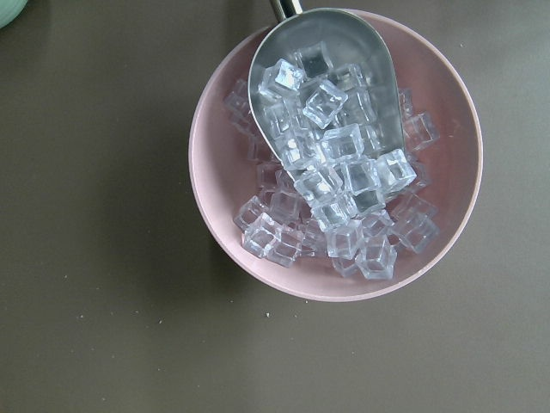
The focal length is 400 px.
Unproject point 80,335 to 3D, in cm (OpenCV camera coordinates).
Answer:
(-18.0, 11.9, 36.5)

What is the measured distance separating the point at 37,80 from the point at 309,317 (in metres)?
0.338

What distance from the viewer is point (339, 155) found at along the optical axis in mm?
273

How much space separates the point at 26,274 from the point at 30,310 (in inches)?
1.29

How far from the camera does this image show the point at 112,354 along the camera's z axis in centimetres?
36.4

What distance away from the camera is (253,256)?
296mm

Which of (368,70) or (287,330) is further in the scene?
(287,330)

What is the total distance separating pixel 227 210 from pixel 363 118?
123 millimetres

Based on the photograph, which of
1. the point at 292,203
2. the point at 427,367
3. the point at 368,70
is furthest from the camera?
the point at 427,367

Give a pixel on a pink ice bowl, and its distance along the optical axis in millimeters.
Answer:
[295, 277], 294 millimeters

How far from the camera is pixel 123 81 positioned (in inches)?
14.64

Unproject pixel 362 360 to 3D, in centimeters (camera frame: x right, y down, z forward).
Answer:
(7.8, 14.1, 36.1)

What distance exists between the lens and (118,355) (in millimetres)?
364

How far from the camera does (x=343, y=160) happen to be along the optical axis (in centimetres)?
27.3

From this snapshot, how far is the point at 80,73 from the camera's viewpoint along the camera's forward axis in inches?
14.67

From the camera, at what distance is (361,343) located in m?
0.361

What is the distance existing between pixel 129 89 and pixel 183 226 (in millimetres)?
139
